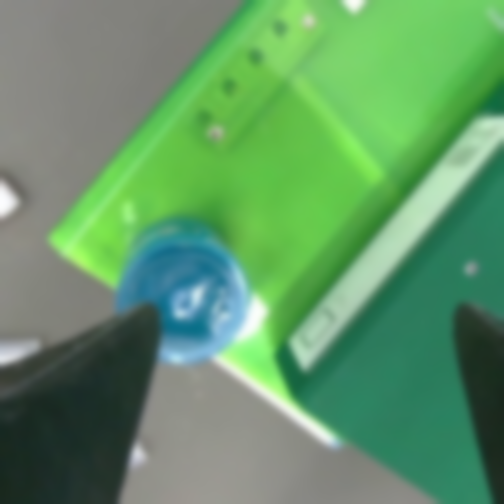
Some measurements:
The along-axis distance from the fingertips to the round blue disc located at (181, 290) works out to 6.0 centimeters.
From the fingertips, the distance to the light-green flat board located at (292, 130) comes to 18.8 centimeters.
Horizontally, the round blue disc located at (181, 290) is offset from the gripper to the left.
